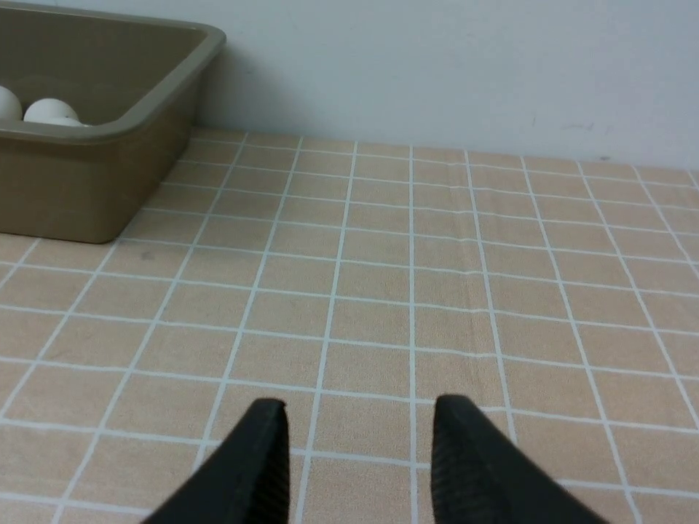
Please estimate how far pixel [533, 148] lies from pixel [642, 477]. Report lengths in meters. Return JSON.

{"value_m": 0.349}

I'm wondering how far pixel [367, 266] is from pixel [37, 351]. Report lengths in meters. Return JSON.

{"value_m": 0.201}

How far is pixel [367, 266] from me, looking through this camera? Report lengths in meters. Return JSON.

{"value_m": 0.432}

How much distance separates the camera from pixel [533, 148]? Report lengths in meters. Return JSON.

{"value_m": 0.594}

